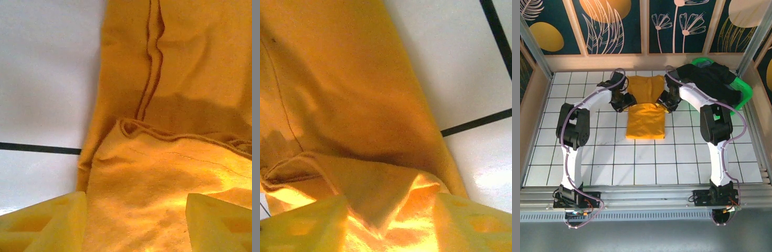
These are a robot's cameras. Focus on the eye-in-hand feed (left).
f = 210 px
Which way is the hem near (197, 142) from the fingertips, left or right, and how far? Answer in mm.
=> Right 37 mm
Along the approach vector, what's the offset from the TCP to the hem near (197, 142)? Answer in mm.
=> 38 mm
